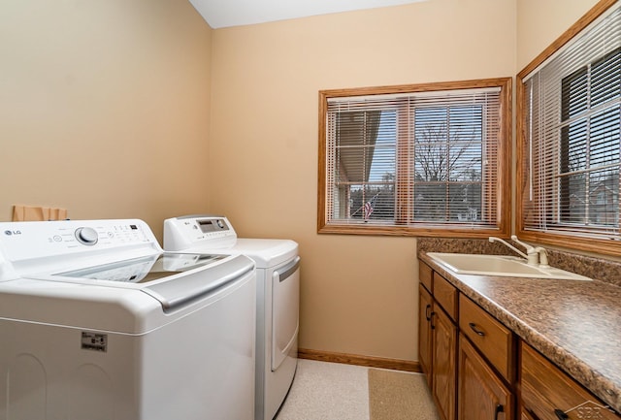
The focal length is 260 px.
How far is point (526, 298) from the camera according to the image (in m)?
0.92

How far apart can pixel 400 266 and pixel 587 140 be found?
128 centimetres

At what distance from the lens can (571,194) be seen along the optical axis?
4.81 ft

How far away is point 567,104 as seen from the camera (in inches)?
59.0

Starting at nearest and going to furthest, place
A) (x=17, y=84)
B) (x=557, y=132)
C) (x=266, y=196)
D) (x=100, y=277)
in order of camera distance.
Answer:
(x=100, y=277)
(x=17, y=84)
(x=557, y=132)
(x=266, y=196)

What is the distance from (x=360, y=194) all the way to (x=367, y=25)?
136cm

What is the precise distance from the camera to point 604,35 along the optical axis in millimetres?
1236

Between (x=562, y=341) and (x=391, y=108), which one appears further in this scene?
(x=391, y=108)

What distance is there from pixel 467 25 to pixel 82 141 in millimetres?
2625

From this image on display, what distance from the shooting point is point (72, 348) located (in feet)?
2.18

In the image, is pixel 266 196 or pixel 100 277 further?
pixel 266 196

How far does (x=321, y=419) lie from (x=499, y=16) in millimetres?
2983

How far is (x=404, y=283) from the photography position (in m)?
2.06

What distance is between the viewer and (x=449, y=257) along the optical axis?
187 cm

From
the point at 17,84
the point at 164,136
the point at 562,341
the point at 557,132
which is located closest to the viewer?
the point at 562,341

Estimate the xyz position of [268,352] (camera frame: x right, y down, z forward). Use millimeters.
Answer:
(-222, 752, 1396)

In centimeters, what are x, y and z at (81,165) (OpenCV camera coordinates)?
(-115, -22, 133)

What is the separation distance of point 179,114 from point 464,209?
2292 millimetres

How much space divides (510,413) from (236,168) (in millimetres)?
2242

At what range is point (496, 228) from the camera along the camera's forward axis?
1966mm

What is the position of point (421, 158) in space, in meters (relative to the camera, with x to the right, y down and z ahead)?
(0.89, -0.41, 2.11)

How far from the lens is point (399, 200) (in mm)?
2127

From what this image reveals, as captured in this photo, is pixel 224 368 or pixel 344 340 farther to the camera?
pixel 344 340
